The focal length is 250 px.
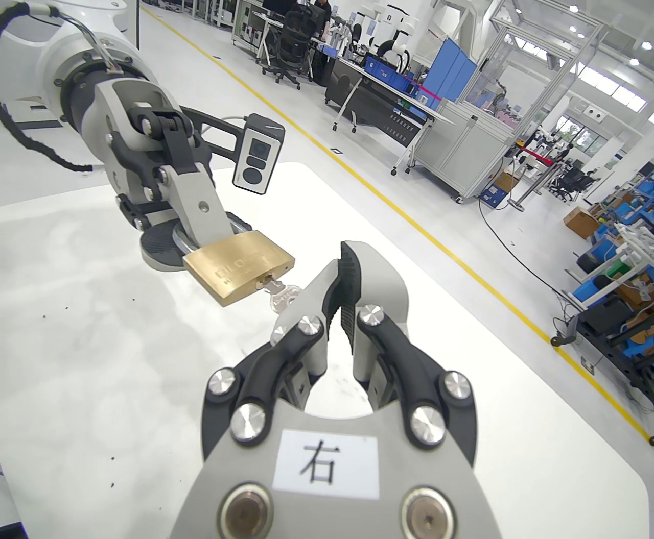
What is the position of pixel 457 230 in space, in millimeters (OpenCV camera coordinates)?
(1200, -239, 2231)

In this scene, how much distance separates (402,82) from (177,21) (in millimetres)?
4632

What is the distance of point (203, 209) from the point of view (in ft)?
0.447

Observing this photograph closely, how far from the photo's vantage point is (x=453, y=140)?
2551 millimetres

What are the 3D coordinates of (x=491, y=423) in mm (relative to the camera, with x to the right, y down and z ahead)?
(230, 235, 324)

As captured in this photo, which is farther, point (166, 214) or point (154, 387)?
point (154, 387)

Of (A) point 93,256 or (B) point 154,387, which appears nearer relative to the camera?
(B) point 154,387

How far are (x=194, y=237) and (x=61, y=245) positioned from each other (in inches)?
12.79

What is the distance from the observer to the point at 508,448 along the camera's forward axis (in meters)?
0.307

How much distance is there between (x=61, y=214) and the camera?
1.054 feet

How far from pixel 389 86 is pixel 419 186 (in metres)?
1.013

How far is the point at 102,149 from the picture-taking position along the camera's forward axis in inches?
5.76

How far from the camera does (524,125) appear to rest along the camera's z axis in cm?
213.7

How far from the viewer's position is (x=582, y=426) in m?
0.371

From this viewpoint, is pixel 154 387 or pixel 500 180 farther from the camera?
pixel 500 180

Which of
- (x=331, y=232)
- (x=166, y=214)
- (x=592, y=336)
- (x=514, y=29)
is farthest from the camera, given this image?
(x=514, y=29)

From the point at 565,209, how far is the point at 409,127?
3942 mm

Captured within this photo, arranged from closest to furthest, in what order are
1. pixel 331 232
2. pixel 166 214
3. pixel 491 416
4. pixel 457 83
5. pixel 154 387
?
pixel 166 214 → pixel 154 387 → pixel 491 416 → pixel 331 232 → pixel 457 83

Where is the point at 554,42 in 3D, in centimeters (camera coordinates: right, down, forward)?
(206.7, -194.6, 196.0)

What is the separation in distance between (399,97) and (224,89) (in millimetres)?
1915

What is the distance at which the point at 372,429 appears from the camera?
0.057 meters

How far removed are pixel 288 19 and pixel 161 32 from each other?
2052mm

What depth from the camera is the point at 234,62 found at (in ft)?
11.526
